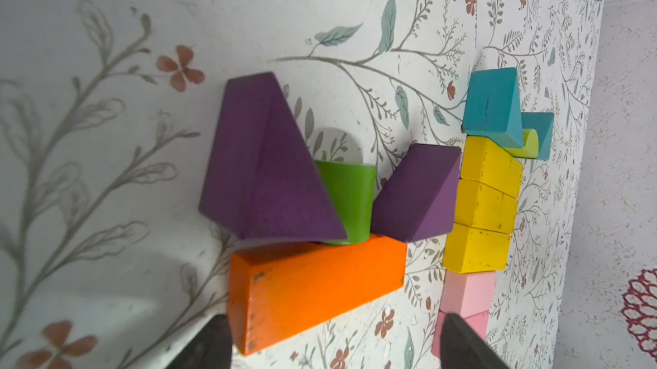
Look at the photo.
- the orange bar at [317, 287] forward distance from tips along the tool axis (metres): 0.011
